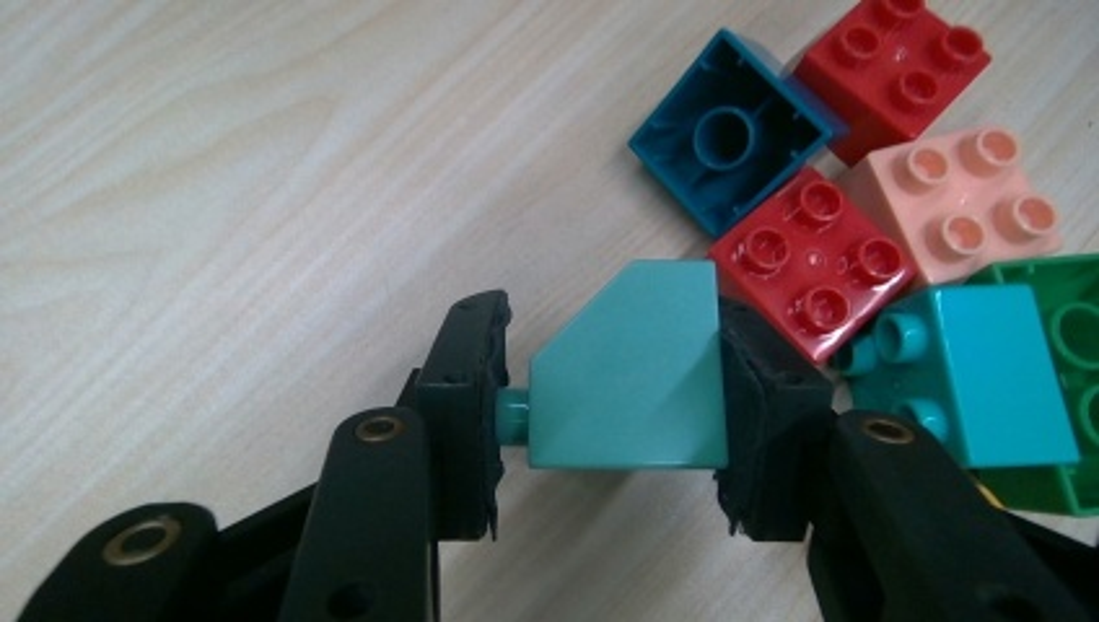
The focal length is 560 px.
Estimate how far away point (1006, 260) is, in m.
0.116
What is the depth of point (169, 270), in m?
0.132
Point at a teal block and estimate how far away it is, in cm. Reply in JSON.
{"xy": [947, 366], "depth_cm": 9.8}
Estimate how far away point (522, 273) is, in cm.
13.4
